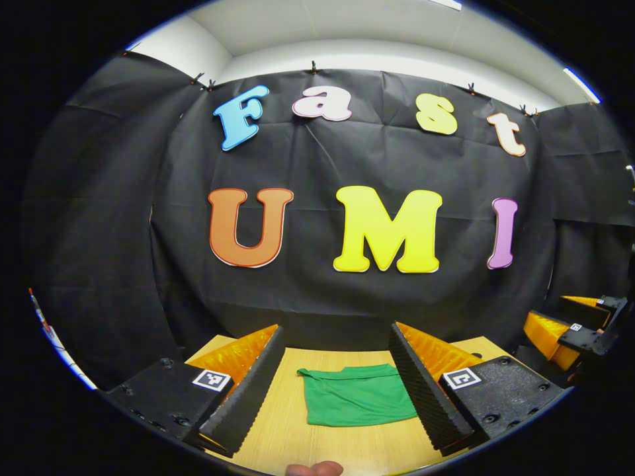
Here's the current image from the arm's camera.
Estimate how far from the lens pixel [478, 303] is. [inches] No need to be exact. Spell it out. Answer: Twenty-two inches
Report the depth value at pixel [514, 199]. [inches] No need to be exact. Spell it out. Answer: Twenty-one inches
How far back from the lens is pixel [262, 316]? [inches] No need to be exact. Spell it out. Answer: Twenty-six inches
